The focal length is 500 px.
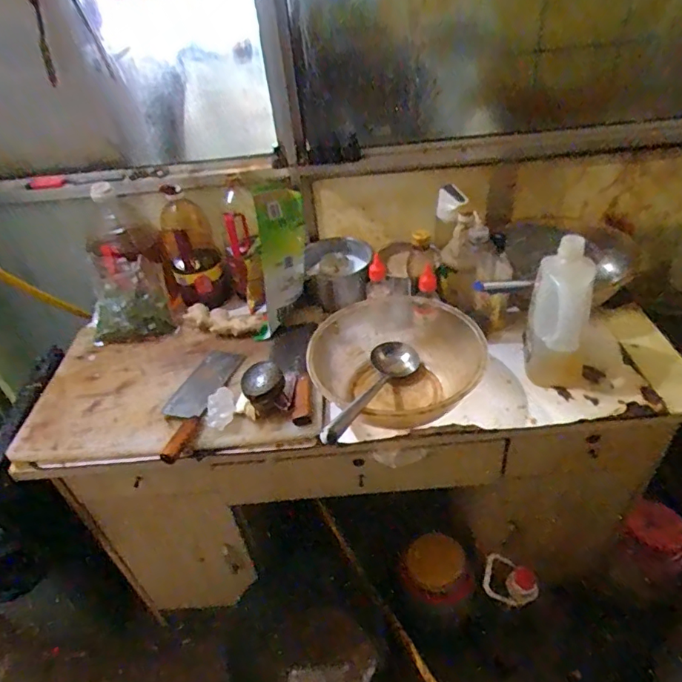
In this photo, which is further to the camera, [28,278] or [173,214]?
[28,278]

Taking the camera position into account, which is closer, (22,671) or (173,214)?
(173,214)

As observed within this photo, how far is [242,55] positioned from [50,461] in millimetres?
880

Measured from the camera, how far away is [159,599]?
1262mm

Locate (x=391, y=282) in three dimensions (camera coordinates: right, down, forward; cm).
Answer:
(11.0, -13.0, 110.6)

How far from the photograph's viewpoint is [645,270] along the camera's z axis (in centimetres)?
125.5

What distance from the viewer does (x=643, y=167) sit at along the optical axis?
108.0 cm

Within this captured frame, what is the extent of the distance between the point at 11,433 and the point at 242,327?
1.501ft

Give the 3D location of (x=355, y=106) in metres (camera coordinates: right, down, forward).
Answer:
(0.030, -0.480, 1.025)

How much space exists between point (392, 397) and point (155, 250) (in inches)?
23.54

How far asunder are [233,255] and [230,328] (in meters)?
0.166

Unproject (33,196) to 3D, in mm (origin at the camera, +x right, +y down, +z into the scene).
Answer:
(-674, -318, 1099)

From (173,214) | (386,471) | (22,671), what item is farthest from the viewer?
(22,671)

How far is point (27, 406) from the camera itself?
0.969 metres

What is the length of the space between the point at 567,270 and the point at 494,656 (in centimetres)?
94.3

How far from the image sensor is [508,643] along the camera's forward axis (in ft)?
3.914

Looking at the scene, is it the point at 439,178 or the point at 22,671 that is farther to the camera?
the point at 22,671

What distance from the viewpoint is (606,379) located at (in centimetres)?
87.8

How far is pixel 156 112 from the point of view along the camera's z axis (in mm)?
1178

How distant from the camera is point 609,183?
1094mm

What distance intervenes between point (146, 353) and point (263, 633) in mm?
758

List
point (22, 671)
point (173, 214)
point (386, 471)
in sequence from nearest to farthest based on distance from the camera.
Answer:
point (386, 471)
point (173, 214)
point (22, 671)

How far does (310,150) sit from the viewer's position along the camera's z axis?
3.462 ft
